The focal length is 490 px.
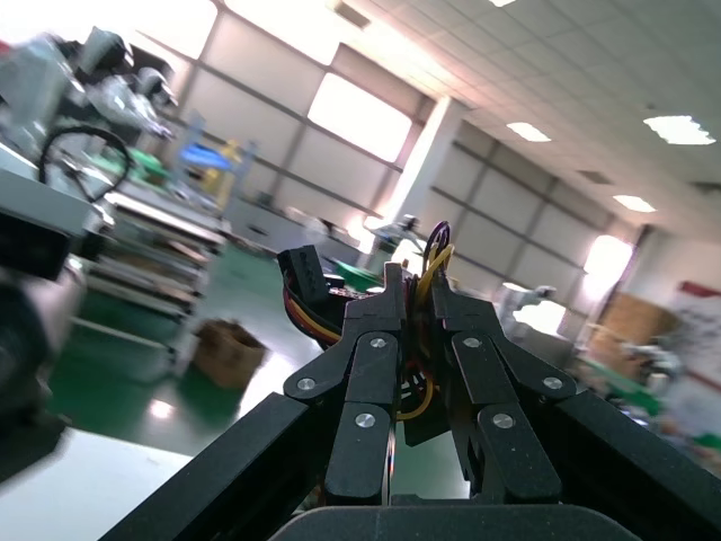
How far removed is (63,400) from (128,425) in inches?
12.30

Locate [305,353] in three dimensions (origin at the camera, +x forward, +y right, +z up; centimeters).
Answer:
(434.9, -47.5, -73.0)

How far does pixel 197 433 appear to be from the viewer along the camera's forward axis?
8.078 ft

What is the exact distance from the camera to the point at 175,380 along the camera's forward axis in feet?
9.387

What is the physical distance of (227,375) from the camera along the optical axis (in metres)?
3.009

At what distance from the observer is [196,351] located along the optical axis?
10.265 feet

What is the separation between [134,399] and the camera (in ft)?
8.243

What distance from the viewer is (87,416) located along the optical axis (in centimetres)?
224.3

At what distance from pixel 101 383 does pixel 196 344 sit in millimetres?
748

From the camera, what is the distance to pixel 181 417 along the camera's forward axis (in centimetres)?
253.1

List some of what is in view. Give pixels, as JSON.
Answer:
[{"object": "wires", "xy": [437, 262]}]

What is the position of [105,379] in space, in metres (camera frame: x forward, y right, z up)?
(2.565, -1.307, -0.559)

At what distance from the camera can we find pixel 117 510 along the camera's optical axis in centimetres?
86.8
